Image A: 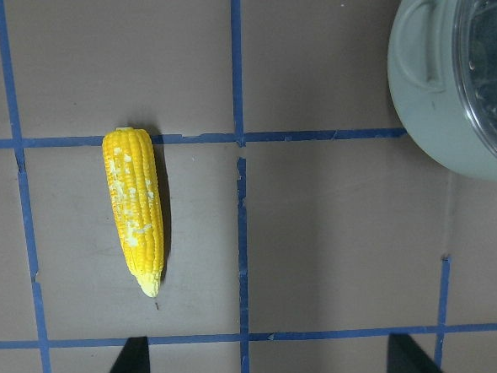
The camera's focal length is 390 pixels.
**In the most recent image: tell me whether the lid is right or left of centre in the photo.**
right

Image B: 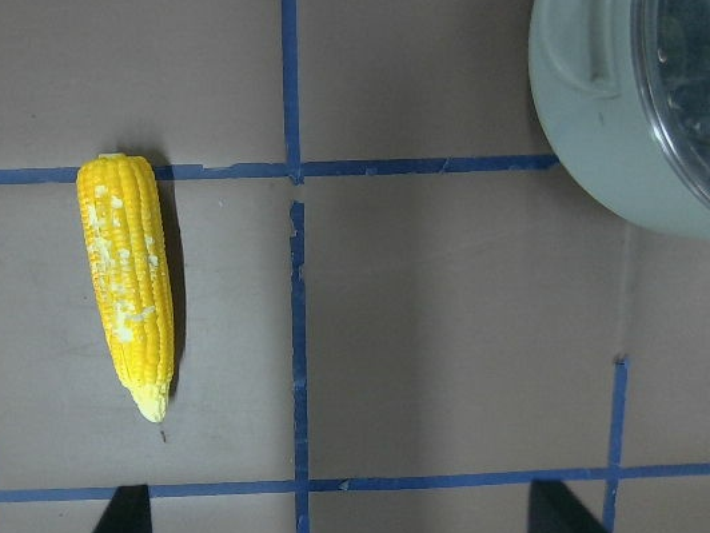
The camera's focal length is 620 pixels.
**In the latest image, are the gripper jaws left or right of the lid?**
left

